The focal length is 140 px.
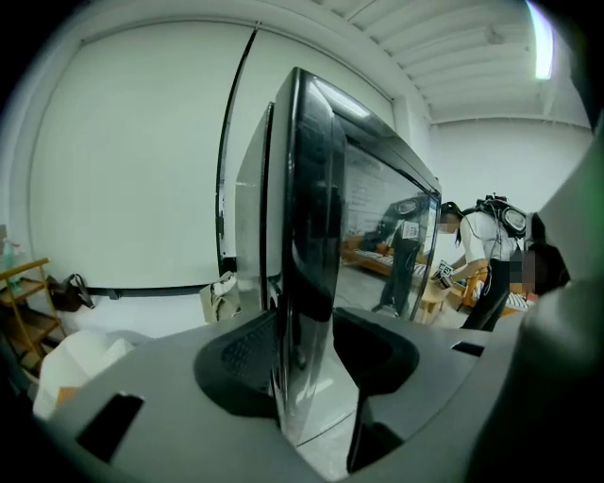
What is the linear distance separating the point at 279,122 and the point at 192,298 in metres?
1.074

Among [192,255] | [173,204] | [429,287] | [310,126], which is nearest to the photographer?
[310,126]

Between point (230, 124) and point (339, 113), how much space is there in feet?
3.072

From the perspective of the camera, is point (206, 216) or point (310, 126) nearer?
point (310, 126)

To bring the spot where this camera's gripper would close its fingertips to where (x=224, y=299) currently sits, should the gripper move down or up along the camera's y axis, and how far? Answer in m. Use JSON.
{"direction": "down", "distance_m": 0.240}

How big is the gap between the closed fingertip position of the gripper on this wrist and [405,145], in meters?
0.182

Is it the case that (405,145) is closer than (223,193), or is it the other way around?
(405,145)

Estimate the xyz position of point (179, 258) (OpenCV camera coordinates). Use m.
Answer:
(-0.704, 0.100, 0.663)

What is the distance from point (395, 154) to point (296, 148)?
0.353 feet

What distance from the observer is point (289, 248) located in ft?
0.243

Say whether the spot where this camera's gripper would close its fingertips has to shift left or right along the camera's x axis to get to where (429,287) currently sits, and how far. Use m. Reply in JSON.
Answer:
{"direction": "right", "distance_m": 1.091}

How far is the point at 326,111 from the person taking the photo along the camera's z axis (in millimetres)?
71

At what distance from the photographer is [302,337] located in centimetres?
8.4

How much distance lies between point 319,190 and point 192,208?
0.849m

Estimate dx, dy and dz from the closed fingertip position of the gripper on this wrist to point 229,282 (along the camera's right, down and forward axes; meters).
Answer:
(-0.409, 0.172, 0.605)

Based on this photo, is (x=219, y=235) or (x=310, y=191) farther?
(x=219, y=235)

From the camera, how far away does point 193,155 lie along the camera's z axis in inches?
22.90

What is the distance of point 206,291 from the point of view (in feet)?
2.112

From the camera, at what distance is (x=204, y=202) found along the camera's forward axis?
0.674 m

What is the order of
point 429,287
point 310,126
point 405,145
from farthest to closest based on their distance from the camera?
point 429,287
point 405,145
point 310,126

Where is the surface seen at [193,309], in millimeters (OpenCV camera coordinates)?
(-719, 452, 752)

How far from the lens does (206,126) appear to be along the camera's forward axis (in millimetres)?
567

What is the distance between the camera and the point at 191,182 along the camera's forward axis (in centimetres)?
61.3

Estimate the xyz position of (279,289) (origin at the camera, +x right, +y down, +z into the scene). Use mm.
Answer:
(-13, 28, 80)

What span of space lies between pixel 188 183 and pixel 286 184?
852mm

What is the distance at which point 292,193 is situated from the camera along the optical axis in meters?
0.071

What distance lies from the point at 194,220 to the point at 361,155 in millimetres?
857
